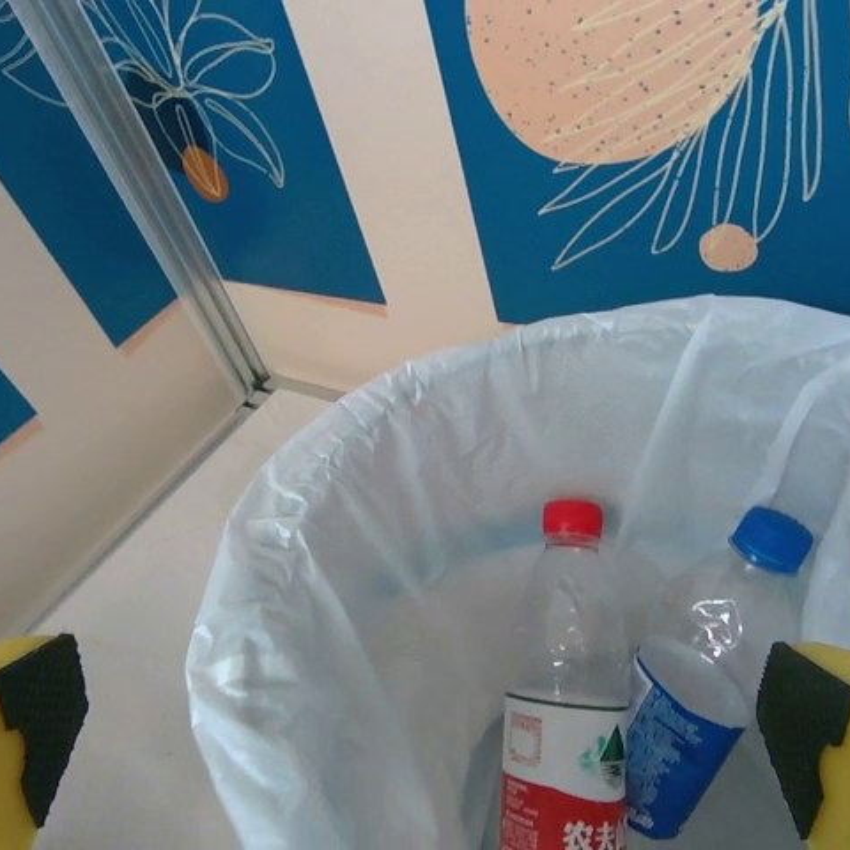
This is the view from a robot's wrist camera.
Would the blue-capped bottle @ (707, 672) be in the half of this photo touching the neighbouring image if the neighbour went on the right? Yes.
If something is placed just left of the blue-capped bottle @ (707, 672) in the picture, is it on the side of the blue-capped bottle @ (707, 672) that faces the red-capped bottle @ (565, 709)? Yes.
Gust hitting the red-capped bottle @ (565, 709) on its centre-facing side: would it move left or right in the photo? Right.
